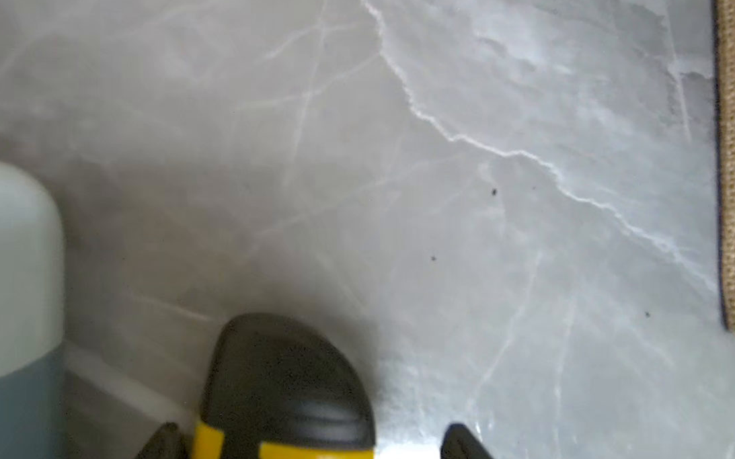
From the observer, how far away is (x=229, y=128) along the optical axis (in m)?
0.100

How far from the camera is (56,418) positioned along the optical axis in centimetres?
7.7

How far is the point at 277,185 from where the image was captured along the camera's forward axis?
0.343 ft

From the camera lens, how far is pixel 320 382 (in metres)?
0.088

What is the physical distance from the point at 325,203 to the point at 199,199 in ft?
0.098

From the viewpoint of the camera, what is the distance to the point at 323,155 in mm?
109

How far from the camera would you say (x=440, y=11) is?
0.122 meters

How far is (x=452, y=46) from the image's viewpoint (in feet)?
0.406

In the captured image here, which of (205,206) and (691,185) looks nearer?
(205,206)

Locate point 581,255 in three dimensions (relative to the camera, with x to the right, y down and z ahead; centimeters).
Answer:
(6.1, 0.7, 14.2)

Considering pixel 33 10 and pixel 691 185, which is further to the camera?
pixel 691 185

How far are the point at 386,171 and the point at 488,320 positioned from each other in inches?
1.88

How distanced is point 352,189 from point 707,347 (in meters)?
0.131

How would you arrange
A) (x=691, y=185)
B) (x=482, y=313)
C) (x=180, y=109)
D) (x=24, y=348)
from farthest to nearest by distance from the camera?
(x=691, y=185) → (x=482, y=313) → (x=180, y=109) → (x=24, y=348)

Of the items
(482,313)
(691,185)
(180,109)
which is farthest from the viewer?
(691,185)

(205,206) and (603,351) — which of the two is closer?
(205,206)

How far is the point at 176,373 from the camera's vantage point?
0.316ft

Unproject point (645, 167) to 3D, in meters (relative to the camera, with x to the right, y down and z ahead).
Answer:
(0.086, -0.019, 0.153)

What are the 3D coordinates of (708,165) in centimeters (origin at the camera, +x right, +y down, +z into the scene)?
(11.1, -2.1, 16.4)

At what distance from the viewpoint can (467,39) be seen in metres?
0.126

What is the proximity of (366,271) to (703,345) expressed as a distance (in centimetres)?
12.0

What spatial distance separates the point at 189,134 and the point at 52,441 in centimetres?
6.1
